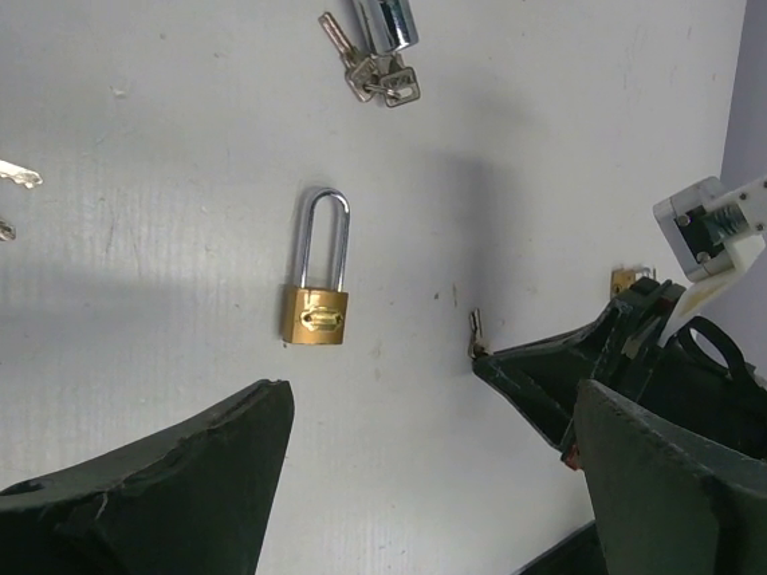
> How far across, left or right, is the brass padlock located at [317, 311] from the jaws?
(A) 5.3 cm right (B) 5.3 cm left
B
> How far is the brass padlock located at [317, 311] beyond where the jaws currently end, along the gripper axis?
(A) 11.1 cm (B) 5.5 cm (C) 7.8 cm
C
